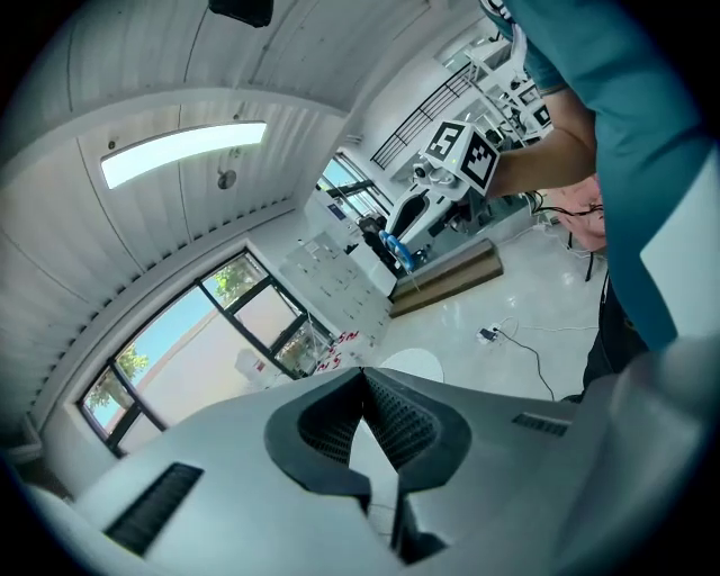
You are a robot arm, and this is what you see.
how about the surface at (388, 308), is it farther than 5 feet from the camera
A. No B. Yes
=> B. Yes
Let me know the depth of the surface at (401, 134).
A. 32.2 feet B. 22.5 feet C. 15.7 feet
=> B. 22.5 feet
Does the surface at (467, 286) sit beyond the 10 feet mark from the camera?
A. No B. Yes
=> A. No
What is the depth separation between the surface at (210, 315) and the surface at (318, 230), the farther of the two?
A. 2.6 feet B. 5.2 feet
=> B. 5.2 feet
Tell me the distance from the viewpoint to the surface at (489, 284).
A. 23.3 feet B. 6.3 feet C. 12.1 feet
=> B. 6.3 feet
